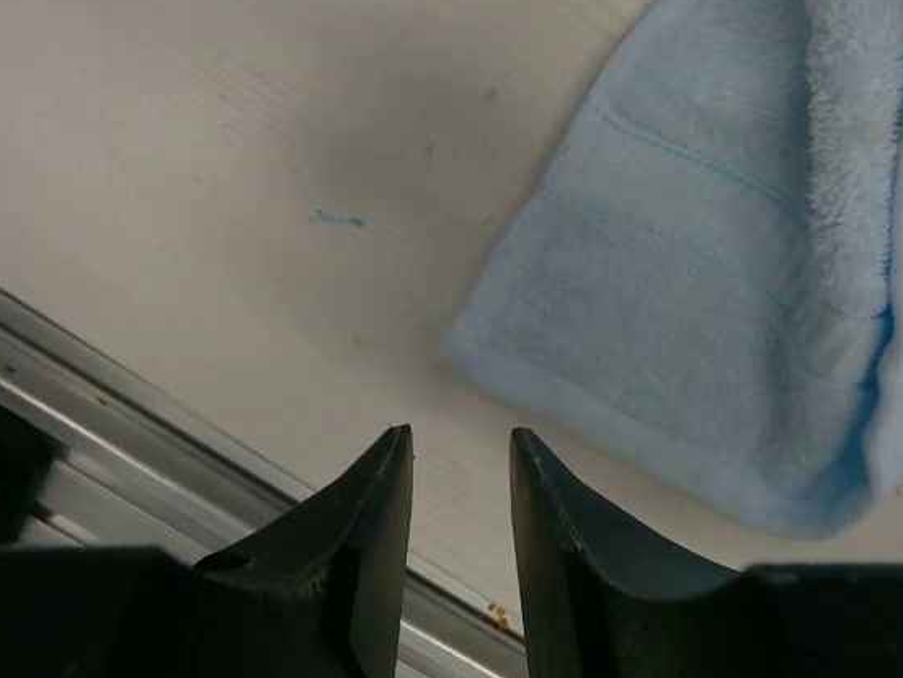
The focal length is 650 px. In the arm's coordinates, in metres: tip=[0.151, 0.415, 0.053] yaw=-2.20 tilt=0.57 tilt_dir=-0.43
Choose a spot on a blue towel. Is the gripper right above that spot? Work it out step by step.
Blue towel: at (730, 286)
Going straight down, the gripper lands at: (480, 378)
Error right in the image ≈ 0.068 m
Error up in the image ≈ 0.030 m
Image right, in the arm's axes = (cos(yaw), sin(yaw)) = (cos(-2.20), sin(-2.20)) = (-0.589, -0.808)
Image up, in the arm's axes = (-sin(yaw), cos(yaw)) = (0.808, -0.589)
Move = error right × image right + error up × image up = 0.068 × (-0.589, -0.808) + 0.030 × (0.808, -0.589) = (-0.016, -0.073) m
Goal = tip + move = (0.151, 0.415) + (-0.016, -0.073) = (0.135, 0.342) m
Distance to move = √((-0.016)² + (-0.073)²) = 0.075 m
Lined up (within 0.02 m)? 0.075 ≥ 0.02, so no
